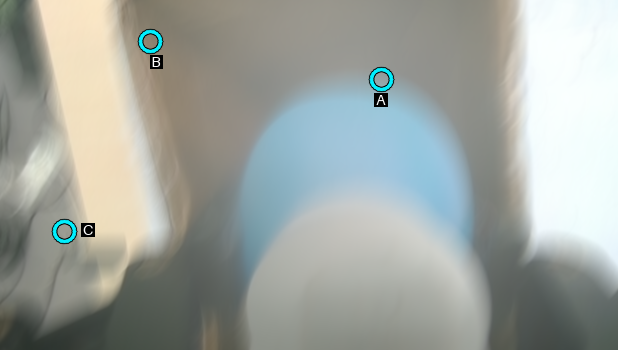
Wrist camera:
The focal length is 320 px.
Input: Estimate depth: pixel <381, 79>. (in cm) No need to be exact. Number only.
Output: 23
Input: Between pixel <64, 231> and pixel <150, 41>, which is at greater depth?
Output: pixel <64, 231>
